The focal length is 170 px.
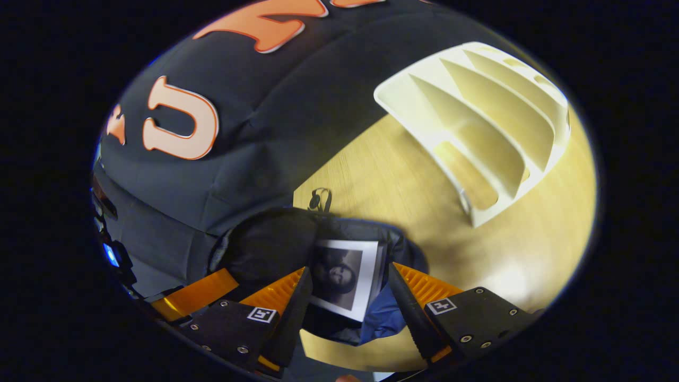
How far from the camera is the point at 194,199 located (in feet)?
1.541

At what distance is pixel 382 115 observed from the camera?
0.443m

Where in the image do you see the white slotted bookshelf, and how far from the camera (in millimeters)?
(478, 132), 196 millimeters

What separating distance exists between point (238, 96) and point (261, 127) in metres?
0.119

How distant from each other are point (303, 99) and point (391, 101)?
0.215m

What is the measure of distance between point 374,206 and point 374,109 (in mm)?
301

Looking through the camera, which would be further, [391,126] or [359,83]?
[391,126]

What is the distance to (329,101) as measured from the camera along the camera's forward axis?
356 millimetres

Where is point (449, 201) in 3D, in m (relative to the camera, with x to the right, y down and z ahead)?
(0.194, 0.013, 0.260)

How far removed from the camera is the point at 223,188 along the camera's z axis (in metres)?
0.507

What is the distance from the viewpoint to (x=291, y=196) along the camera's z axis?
0.703m

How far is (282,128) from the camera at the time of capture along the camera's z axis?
1.301ft

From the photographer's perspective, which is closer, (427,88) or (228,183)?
(427,88)

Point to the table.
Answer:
(520, 239)

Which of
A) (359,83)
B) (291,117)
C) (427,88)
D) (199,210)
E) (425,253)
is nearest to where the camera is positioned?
(427,88)

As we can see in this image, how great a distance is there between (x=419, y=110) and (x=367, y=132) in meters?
0.265

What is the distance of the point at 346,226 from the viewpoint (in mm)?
314

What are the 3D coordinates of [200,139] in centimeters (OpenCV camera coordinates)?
(-37.9, -17.3, 31.9)

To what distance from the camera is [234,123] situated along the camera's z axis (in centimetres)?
32.8
